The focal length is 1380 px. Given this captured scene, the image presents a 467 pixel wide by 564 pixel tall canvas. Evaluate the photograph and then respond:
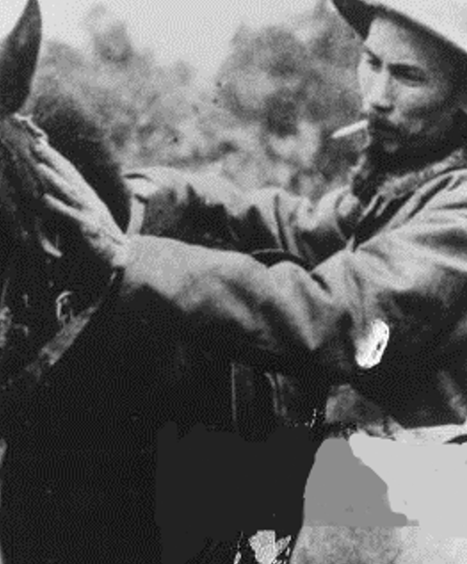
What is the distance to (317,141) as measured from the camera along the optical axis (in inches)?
96.3

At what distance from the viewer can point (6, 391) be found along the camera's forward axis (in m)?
2.25

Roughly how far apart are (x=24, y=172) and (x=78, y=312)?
0.24 meters

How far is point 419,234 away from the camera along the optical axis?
7.46 feet

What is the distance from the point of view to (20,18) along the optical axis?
220 cm

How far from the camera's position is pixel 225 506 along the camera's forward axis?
2323 millimetres

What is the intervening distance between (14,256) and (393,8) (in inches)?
30.4

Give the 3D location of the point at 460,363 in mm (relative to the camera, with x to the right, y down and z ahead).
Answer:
(382, 138, 2345)

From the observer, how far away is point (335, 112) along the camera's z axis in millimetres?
2444

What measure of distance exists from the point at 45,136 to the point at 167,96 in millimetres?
262

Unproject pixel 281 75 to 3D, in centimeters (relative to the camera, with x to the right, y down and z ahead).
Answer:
(8, -36, 244)

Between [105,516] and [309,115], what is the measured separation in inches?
30.9

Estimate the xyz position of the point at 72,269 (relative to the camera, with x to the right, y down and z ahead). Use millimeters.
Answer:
(-262, -20, 2235)

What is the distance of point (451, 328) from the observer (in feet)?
7.62

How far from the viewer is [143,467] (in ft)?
7.65

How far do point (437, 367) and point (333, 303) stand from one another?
229 mm

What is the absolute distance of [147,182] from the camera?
2365mm

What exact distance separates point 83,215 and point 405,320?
1.81 feet
